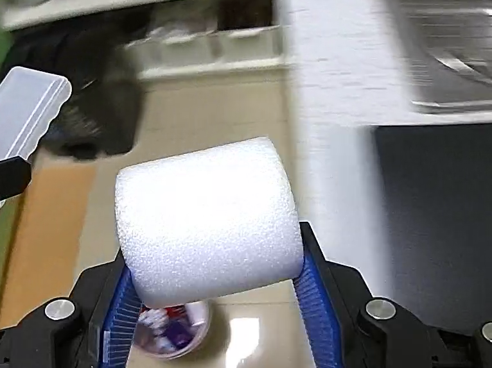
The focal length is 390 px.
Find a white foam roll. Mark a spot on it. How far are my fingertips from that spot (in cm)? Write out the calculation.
Where the fingertips would meet: pixel (225, 246), depth ≈ 12.9 cm
White foam roll: pixel (208, 222), depth ≈ 9.6 cm
Forward = object depth - fingertip depth = 9.6 - 12.9 = -3.3 cm
Right of the fingertips ≈ -0.4 cm
Down from the fingertips ≈ -1.6 cm
Distance = √(forward² + right² + down²) = √((-3.3)² + (-0.4)² + (-1.6)²) = 3.7 cm
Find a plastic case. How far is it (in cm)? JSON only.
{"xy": [29, 98], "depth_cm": 18.2}
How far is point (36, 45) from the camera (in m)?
1.17
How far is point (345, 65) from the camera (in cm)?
30.1
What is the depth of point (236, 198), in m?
0.10
